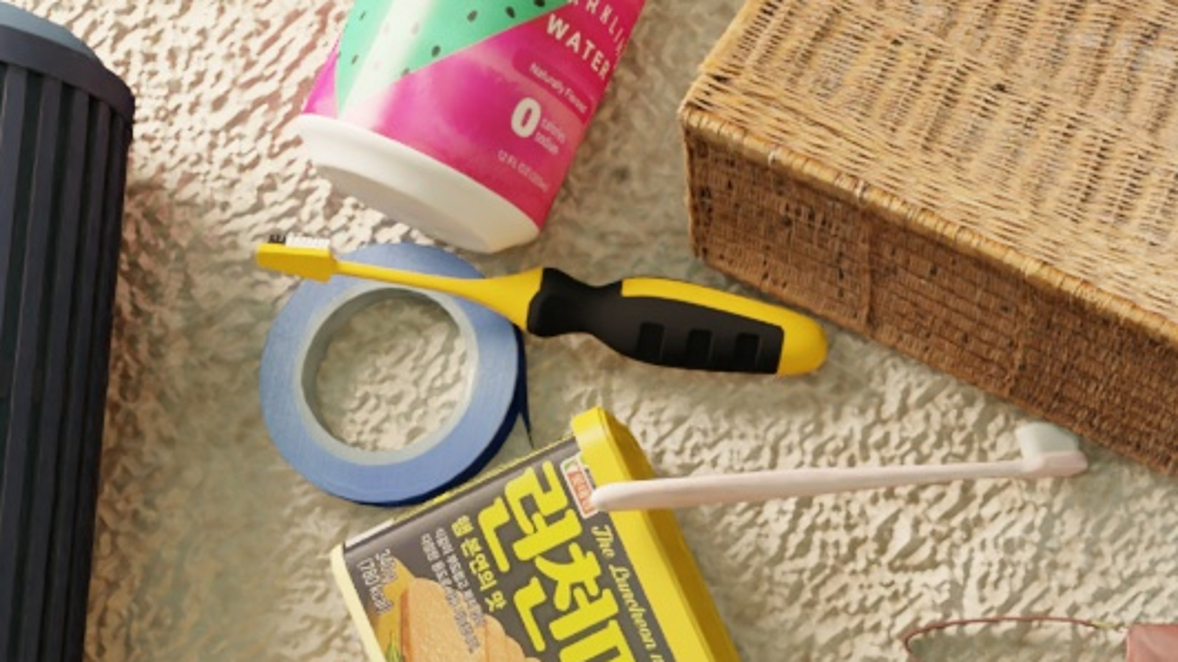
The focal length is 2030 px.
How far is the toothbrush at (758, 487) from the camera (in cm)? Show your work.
Edge pixels: (579, 493), (1083, 452)
True size across the view ≈ 16.6 cm
Size in the image = √((1083 - 579)² + (493 - 452)²) = 506 px
Depth = focal length · true size / size in the image = 2030 · 16.6 / 506 = 66.6 cm
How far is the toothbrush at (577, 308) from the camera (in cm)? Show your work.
Edge pixels: (268, 269), (828, 340)
True size across the view ≈ 19.5 cm
Size in the image = √((828 - 268)² + (340 - 269)²) = 564 px
Depth = focal length · true size / size in the image = 2030 · 19.5 / 564 = 70.2 cm
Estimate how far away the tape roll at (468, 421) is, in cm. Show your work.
Edge pixels: (258, 374), (527, 374)
True size across the view ≈ 9.5 cm
Size in the image = 527 - 258 = 269 px
Depth = focal length · true size / size in the image = 2030 · 9.5 / 269 = 71.7 cm
